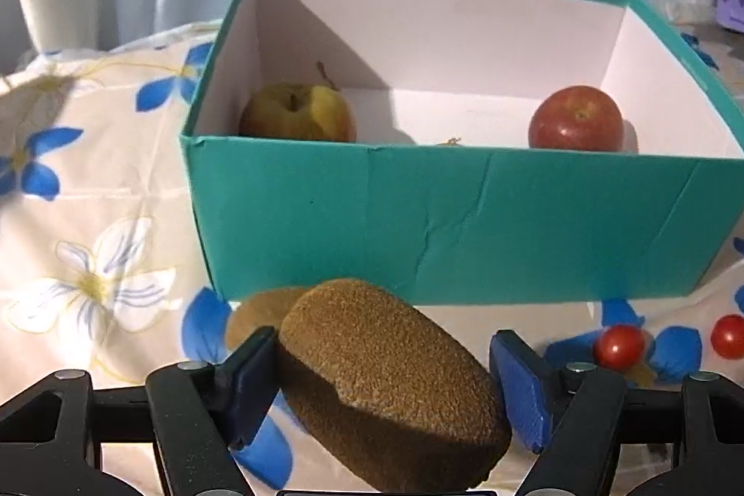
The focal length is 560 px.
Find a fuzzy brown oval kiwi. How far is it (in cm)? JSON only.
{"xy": [394, 393], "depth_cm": 12.1}
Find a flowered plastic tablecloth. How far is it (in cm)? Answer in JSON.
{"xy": [29, 234], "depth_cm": 30.2}
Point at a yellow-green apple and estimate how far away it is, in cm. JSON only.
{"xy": [299, 111], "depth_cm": 31.4}
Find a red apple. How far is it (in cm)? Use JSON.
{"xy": [575, 120], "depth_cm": 34.6}
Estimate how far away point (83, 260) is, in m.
0.29
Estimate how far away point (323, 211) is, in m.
0.24
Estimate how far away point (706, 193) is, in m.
0.24
